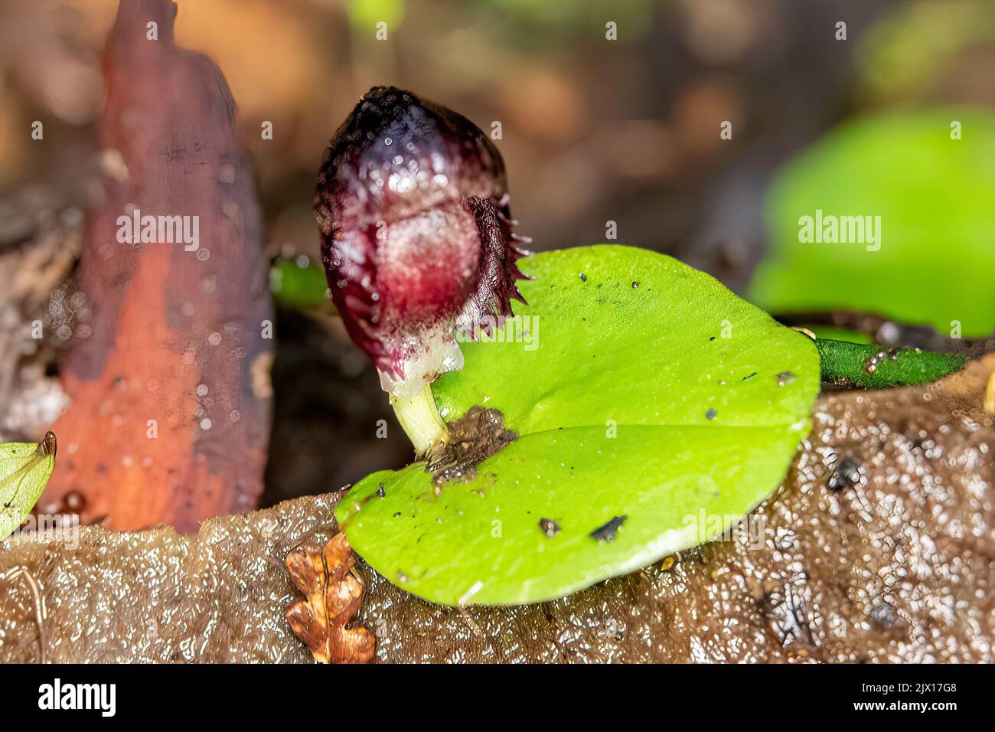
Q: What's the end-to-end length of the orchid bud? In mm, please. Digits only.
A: 16
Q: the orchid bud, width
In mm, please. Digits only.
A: 10
